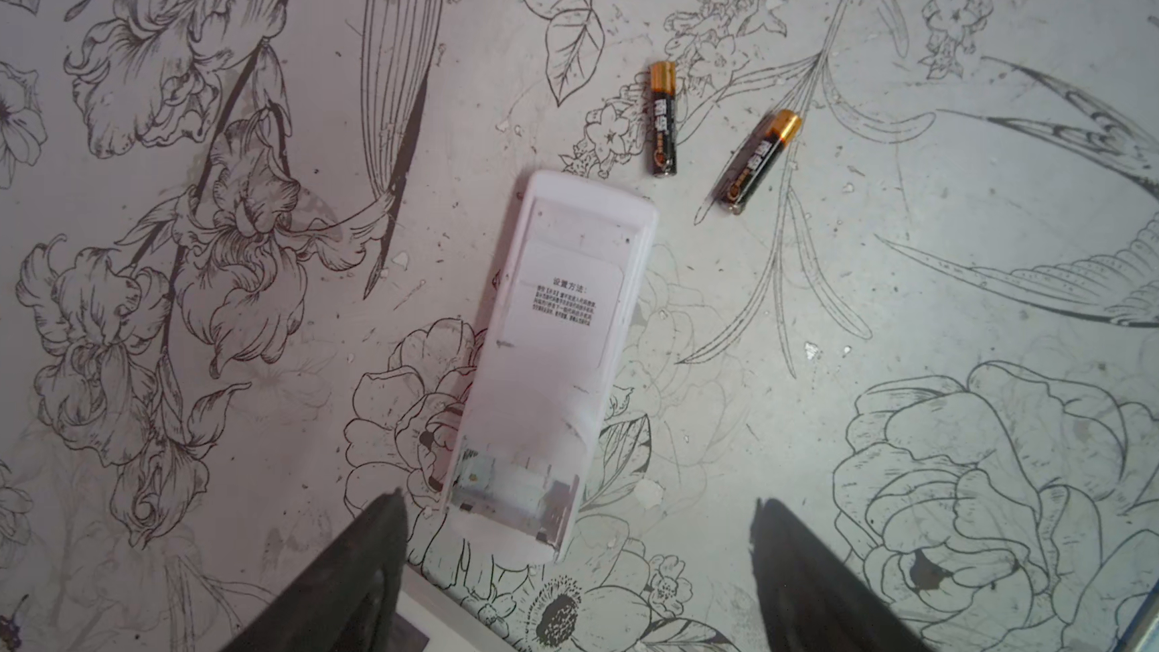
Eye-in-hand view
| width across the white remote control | 5.4 cm |
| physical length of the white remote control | 14.6 cm |
